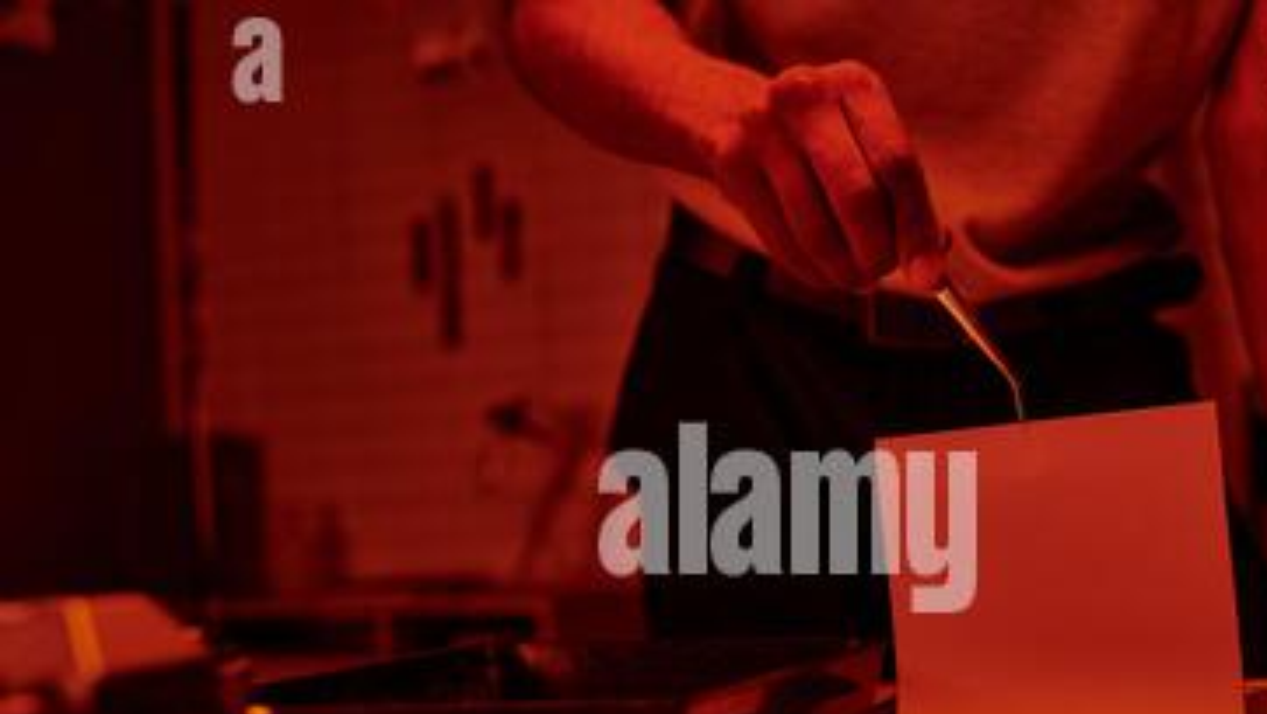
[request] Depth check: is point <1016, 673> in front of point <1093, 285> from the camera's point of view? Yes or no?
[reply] yes
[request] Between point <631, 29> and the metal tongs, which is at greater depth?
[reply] point <631, 29>
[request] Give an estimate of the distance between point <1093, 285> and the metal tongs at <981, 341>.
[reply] 47 cm
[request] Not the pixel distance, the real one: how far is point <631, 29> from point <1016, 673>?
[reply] 52 cm
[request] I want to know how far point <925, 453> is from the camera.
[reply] 88 cm
